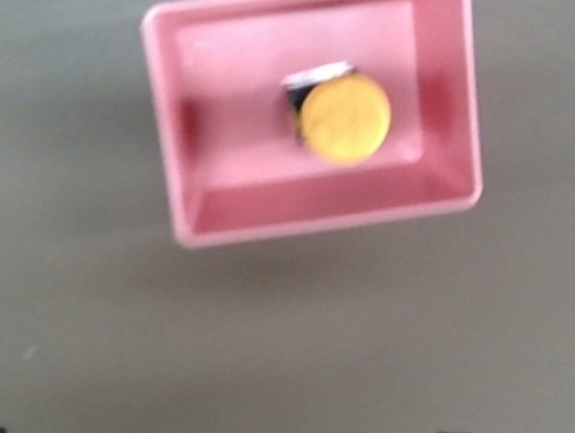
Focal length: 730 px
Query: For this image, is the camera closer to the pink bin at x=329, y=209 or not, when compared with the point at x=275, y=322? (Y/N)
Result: Y
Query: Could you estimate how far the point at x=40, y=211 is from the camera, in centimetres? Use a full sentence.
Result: The point at x=40, y=211 has a depth from the camera of 39.4 cm.
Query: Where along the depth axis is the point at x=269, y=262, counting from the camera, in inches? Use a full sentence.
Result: The depth of the point at x=269, y=262 is 16.3 in.
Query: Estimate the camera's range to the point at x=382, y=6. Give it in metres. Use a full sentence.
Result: The camera is separated from the point at x=382, y=6 by 0.380 m.
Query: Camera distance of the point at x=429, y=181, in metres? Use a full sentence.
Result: In camera coordinates, the point at x=429, y=181 has a depth of 0.383 m.
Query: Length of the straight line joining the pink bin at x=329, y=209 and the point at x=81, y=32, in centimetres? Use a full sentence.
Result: The distance of the pink bin at x=329, y=209 from the point at x=81, y=32 is about 15.8 cm.
